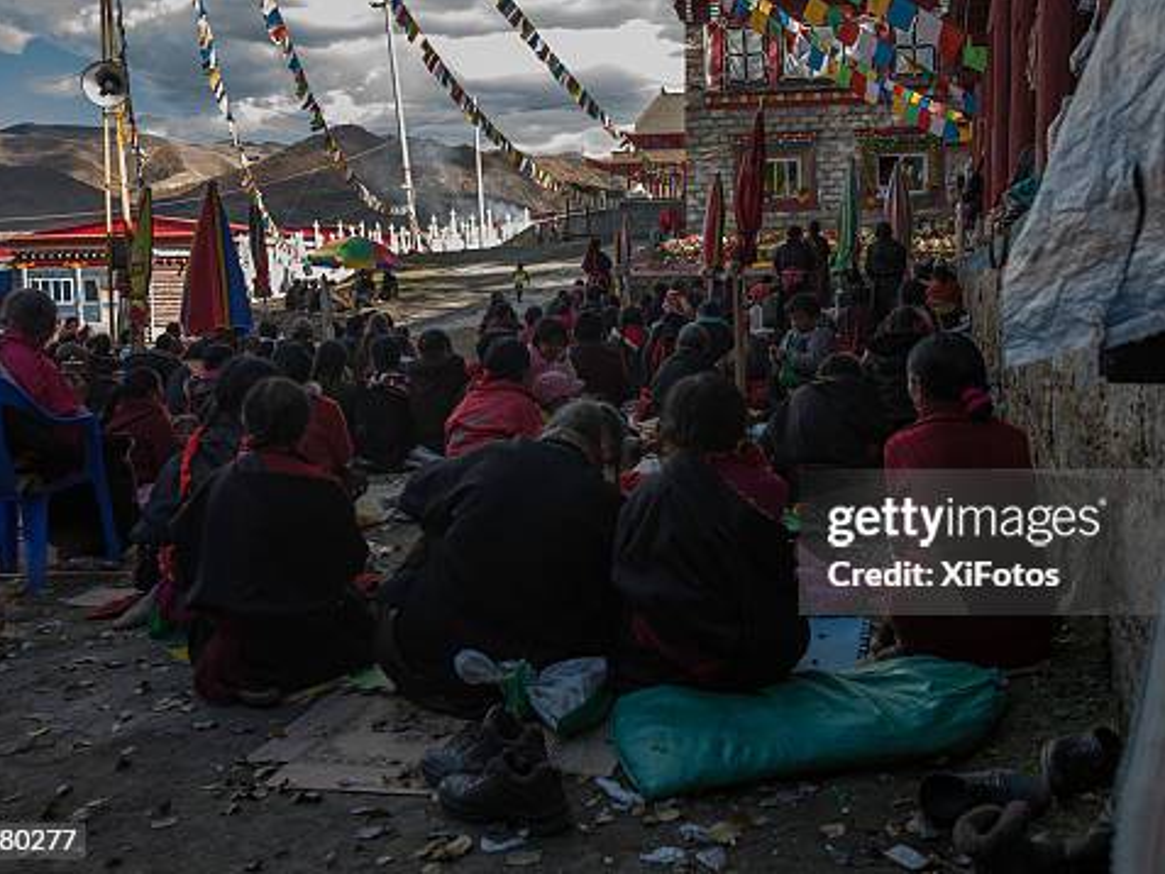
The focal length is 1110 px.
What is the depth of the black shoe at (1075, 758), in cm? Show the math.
Edges: (1039, 772), (1121, 750)
Physical span across the view ~ 28.1 cm
Span in pixels = sqrt((1121 - 1039)**2 + (772 - 750)**2) = 85 px
Distance = focal length * physical span / span in pixels = 1110 * 28.1 / 85 = 367.0 cm
